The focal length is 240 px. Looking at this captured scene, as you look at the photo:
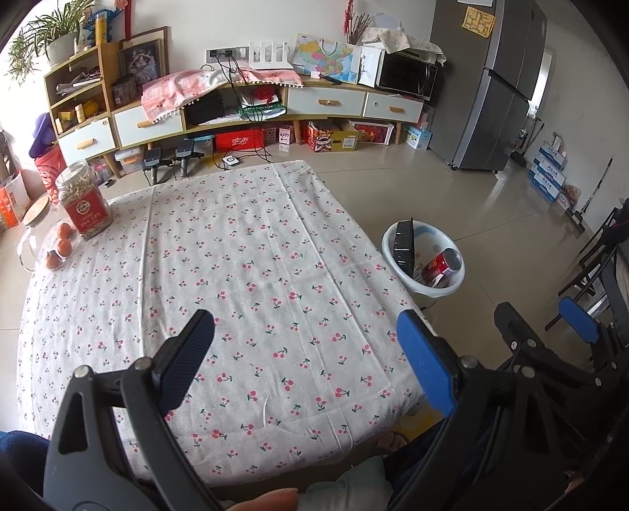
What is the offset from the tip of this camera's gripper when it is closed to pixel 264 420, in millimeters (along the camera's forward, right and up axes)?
(85, -44, -156)

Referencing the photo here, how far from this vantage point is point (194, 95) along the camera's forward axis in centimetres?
87.6

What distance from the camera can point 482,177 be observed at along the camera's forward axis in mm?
1480

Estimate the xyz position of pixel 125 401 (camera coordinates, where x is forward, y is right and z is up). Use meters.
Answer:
(0.046, -0.054, -0.047)

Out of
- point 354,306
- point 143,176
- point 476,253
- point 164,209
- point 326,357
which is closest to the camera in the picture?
point 326,357

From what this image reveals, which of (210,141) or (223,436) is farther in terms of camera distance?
(210,141)

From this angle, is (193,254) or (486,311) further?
(486,311)

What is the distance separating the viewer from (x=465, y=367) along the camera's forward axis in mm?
65

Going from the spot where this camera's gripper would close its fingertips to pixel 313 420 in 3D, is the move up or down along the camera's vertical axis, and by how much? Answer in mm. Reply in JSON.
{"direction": "down", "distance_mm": 159}

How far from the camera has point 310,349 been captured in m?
0.28

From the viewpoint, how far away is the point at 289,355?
0.900 feet

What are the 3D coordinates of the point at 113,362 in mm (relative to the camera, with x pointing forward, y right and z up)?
(221, -259, -156)

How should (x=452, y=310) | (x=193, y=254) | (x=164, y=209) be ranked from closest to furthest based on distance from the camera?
(x=193, y=254) → (x=164, y=209) → (x=452, y=310)

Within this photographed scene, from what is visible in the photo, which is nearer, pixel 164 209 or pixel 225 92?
pixel 164 209

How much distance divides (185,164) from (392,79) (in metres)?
1.23

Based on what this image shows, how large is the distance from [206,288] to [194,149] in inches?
43.04

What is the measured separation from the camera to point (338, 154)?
1.31 meters

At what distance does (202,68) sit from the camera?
0.99 metres

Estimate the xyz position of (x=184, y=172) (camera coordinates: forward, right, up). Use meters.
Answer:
(1.032, -0.579, 0.361)

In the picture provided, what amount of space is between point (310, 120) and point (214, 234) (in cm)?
112.8

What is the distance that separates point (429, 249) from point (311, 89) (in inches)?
40.63

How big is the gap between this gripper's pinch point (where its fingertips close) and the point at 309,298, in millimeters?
205

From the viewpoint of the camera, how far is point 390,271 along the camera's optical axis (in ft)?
1.26

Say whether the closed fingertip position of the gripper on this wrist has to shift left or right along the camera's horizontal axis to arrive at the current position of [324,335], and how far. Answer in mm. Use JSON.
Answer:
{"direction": "right", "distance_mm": 25}

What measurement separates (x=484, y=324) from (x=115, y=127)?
5.934 feet

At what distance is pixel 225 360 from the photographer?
260 mm

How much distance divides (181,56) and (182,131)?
491mm
